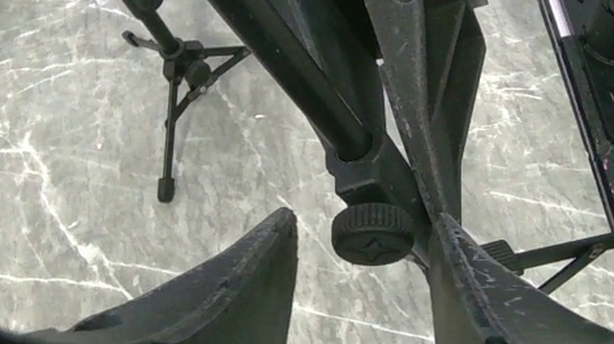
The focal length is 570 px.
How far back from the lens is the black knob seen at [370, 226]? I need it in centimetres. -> 14.5
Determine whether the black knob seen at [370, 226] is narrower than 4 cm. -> Yes.
